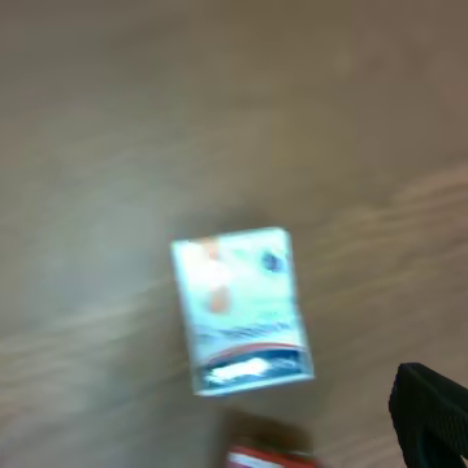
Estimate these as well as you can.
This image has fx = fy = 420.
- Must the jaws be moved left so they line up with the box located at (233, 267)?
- Nope
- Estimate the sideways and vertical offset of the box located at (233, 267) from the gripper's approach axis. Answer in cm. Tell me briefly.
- It's 3.4 cm right and 8.1 cm down.
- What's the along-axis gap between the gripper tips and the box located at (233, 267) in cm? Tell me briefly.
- Looks like 20.0 cm.
